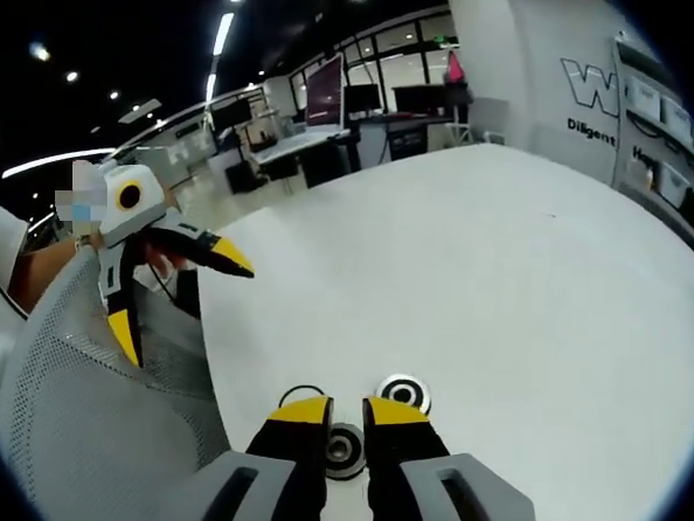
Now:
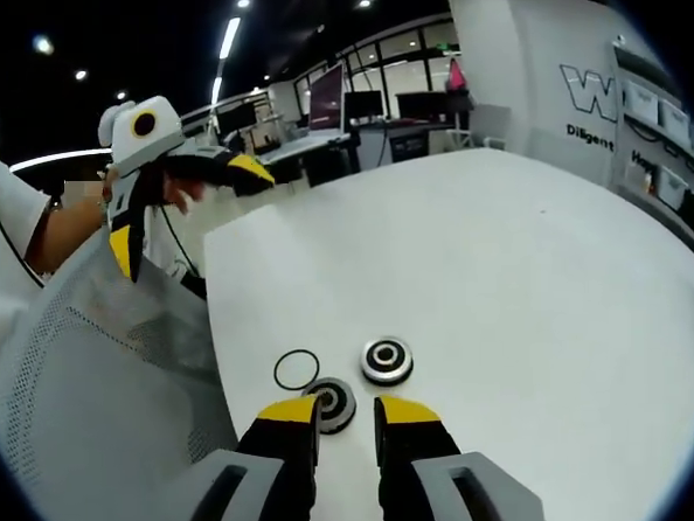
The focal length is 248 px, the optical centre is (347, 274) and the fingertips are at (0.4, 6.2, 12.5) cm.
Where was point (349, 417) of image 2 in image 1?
[362, 465]
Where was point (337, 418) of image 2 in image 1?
[351, 468]
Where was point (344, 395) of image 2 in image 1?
[357, 442]
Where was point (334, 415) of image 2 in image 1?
[349, 464]
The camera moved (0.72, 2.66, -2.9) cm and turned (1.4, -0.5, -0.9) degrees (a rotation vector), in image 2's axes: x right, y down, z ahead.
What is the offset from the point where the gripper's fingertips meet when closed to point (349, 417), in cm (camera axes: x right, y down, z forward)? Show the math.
Same point in image 1: (362, 465)
Lens distortion: too large to triangulate
Depth by eye: about 15.4 cm
Right of the camera: about 0.1 cm
Down from the camera: about 10.1 cm
From the fingertips = (right, down, depth) - fingertips = (0.1, 10.1, 15.4) - (0.4, 6.2, 12.5) = (-0.3, 3.9, 2.9) cm
Is that point where the fingertips would close? no
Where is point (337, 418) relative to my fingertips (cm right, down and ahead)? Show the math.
Same point in image 1: (351, 468)
Lens distortion: too large to triangulate
Depth by eye: about 15.1 cm
Right of the camera: about -0.7 cm
Down from the camera: about 10.0 cm
From the fingertips = (right, down, depth) - fingertips = (-0.7, 10.0, 15.1) - (0.4, 6.2, 12.5) = (-1.1, 3.8, 2.6) cm
Is that point where the fingertips would close? no
